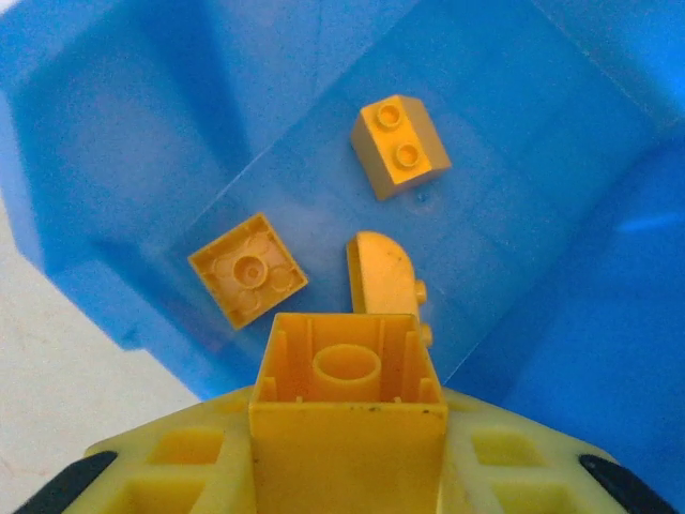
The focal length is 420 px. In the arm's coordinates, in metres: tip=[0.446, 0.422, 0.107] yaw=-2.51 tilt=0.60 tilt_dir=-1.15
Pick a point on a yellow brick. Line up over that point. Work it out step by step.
Yellow brick: pixel (348, 386)
Spot straight below the gripper: (346, 407)
Error right in the image ≈ -0.002 m
Error up in the image ≈ 0.008 m
Image right, in the arm's axes = (cos(yaw), sin(yaw)) = (cos(-2.51), sin(-2.51)) = (-0.807, -0.590)
Image up, in the arm's axes = (-sin(yaw), cos(yaw)) = (0.590, -0.807)
Move = error right * image right + error up * image up = -0.002 * (-0.807, -0.590) + 0.008 * (0.590, -0.807) = (0.006, -0.005) m
Target = tip + move = (0.446, 0.422) + (0.006, -0.005) = (0.452, 0.417) m
Distance to move = sqrt(0.006^2 + (-0.005)^2) = 0.008 m
Lined up before moving (within 0.02 m)? 0.008 < 0.02, so yes
